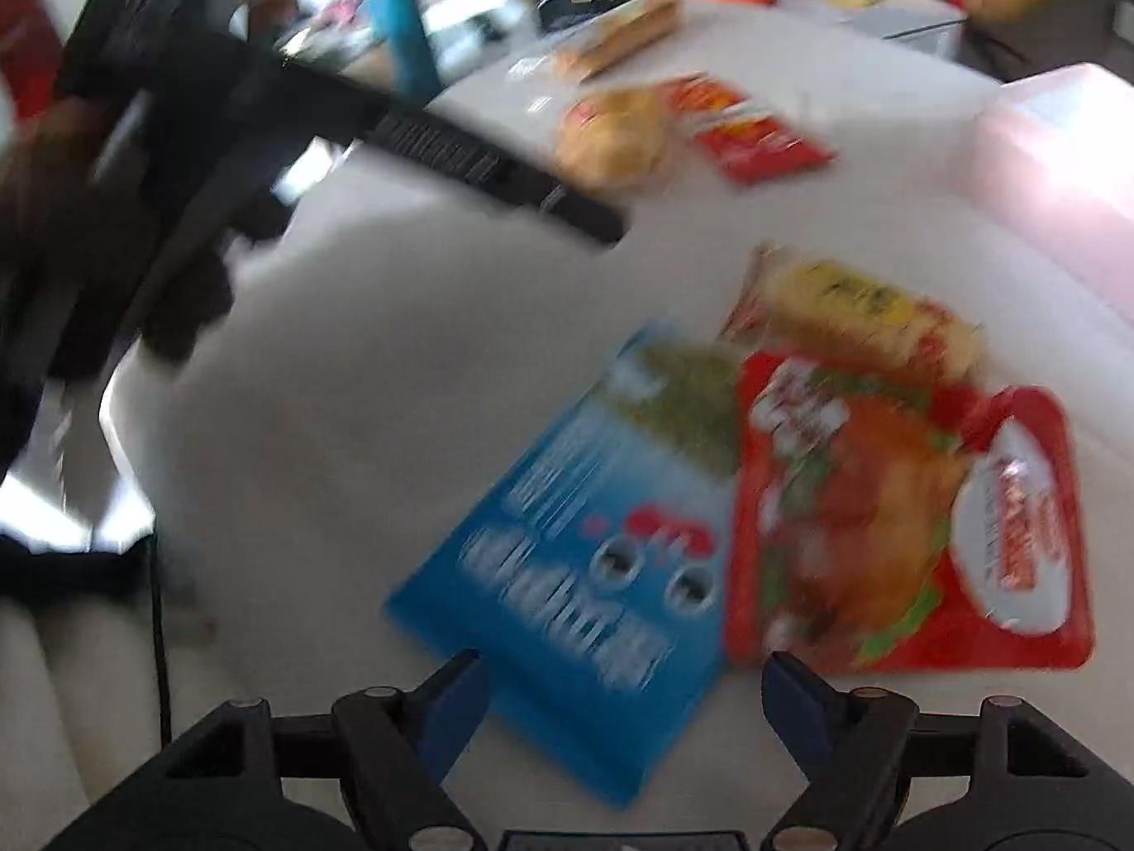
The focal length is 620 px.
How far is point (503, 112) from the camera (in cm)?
34.1
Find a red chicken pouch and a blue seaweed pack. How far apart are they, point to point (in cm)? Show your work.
Red chicken pouch: pixel (903, 530), depth: about 16.7 cm
Blue seaweed pack: pixel (582, 571), depth: about 17.8 cm
Offset across the image: about 9.4 cm
Depth offset = 17.8 - 16.7 = 1.1 cm
Distance = sqrt(offset across the image^2 + depth offset^2) = sqrt(9.4^2 + 1.1^2) = 9.5 cm
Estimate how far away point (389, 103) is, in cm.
12.2
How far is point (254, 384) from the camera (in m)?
0.25
